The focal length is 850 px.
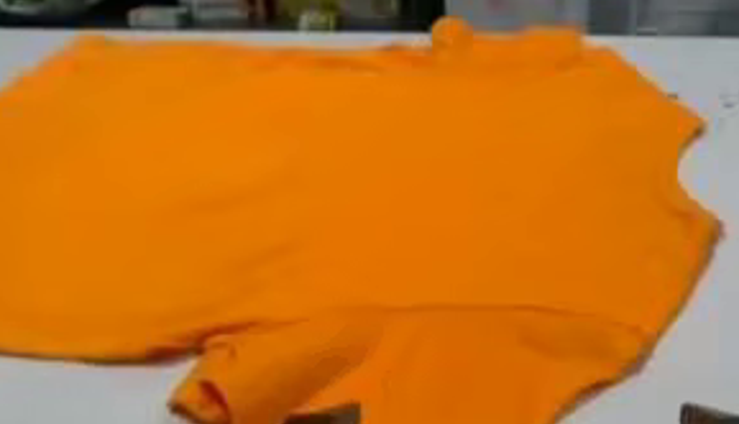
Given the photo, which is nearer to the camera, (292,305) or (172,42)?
(292,305)

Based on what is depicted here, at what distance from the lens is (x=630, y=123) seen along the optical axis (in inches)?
22.44

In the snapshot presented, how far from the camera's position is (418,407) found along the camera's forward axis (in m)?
0.340

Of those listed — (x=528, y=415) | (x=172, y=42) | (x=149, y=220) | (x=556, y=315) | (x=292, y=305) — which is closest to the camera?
(x=528, y=415)

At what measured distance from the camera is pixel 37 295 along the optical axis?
0.445m

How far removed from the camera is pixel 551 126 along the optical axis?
0.578 meters

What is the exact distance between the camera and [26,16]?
2082 millimetres

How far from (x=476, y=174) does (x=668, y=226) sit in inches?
5.02

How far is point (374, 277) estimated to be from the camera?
0.434 metres

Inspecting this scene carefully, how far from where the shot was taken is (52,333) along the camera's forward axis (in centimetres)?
41.5

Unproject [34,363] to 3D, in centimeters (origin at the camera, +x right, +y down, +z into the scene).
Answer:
(-14.9, 6.9, 40.0)

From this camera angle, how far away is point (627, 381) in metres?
0.350

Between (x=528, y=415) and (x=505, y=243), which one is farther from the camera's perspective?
(x=505, y=243)

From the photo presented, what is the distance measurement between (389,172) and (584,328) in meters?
0.205

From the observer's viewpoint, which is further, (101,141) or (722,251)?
(101,141)

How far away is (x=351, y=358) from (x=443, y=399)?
4.8 centimetres

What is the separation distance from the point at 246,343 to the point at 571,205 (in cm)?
21.1

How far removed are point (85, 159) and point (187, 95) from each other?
11.5 centimetres

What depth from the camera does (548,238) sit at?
452 mm

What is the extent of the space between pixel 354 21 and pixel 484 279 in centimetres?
168.6

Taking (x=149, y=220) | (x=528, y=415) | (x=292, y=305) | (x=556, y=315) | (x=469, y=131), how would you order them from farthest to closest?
(x=469, y=131) → (x=149, y=220) → (x=292, y=305) → (x=556, y=315) → (x=528, y=415)

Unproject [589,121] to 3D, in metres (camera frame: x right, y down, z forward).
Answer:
(0.156, -0.064, 0.580)

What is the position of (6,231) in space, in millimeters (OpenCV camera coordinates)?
(-204, 11, 507)
